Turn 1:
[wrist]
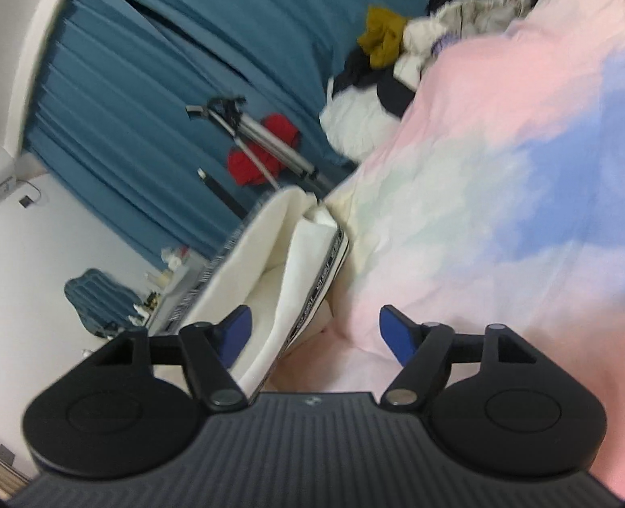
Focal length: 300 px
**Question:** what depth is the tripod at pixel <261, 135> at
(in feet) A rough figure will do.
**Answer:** 4 feet

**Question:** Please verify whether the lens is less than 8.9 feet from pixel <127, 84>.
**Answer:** yes

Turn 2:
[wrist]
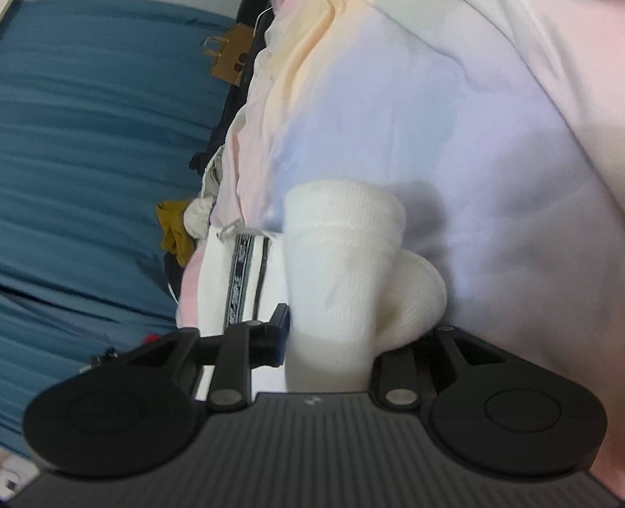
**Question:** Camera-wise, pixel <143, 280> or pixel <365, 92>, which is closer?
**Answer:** pixel <365, 92>

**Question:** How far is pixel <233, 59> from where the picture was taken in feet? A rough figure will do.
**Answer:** 4 feet

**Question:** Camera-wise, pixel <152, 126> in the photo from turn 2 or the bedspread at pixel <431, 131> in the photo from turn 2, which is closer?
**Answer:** the bedspread at pixel <431, 131> in the photo from turn 2

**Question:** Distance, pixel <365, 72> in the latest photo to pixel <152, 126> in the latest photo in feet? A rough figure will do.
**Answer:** 5 feet

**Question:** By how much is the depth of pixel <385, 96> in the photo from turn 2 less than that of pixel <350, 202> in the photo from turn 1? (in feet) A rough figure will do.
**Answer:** 1 foot

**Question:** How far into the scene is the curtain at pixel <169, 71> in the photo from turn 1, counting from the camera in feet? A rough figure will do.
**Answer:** 4 feet

